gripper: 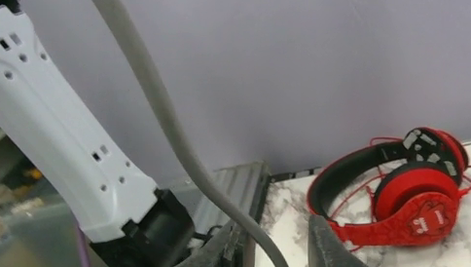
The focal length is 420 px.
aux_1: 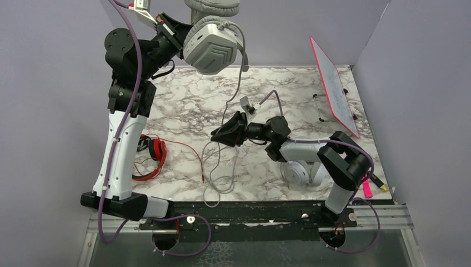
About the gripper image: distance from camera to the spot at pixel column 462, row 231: 16.4 in.
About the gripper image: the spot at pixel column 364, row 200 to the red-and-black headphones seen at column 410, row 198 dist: 5.2 in.
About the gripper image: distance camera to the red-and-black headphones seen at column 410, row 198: 15.4 in.
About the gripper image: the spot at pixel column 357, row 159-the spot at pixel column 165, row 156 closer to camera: The spot at pixel column 357, row 159.
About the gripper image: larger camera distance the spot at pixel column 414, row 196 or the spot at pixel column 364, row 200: The spot at pixel column 364, row 200.
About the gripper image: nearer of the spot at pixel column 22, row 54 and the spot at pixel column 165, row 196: The spot at pixel column 22, row 54.
